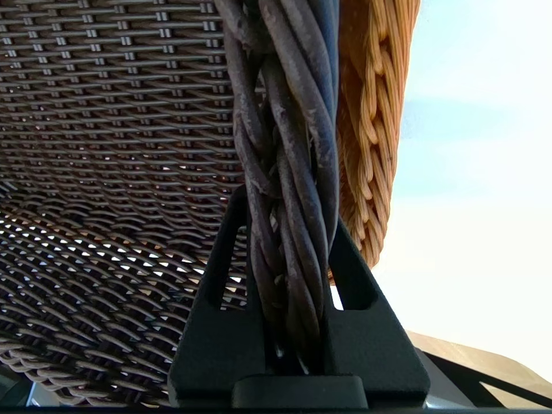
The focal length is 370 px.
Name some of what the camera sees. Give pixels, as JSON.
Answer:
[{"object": "orange-tan basket", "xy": [371, 126]}]

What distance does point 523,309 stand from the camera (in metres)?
0.31

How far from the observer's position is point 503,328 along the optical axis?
1.068 ft

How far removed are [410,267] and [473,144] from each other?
0.12m

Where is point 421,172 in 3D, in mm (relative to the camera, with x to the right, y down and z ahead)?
(107, -26, 286)

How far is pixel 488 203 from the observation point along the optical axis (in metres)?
0.28

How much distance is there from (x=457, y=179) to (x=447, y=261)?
74 millimetres

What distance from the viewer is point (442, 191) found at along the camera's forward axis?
0.29 m

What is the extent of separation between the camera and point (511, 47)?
0.752ft

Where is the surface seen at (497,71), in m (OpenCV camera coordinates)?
(0.134, -0.082, 0.238)

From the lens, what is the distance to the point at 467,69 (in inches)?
9.55

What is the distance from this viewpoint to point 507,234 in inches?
11.31

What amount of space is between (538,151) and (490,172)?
0.093ft

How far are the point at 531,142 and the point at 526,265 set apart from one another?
96 mm

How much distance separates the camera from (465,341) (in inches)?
13.54
